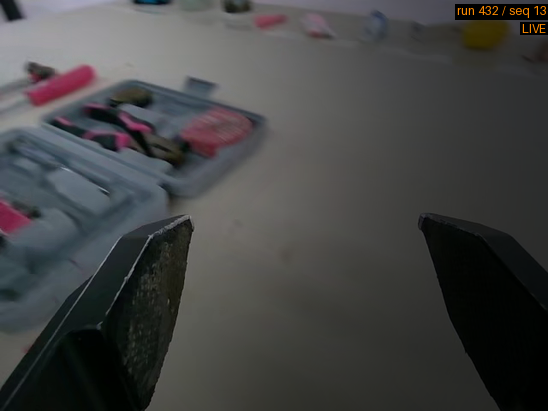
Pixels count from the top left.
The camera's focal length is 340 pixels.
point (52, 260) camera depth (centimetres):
20.4
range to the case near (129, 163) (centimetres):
26.3
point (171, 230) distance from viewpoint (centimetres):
8.5
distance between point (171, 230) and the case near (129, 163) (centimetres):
20.2
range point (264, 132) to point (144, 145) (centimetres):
10.6
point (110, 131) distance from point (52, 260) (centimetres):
14.3
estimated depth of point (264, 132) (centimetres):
31.2
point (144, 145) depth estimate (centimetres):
28.3
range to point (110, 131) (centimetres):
30.4
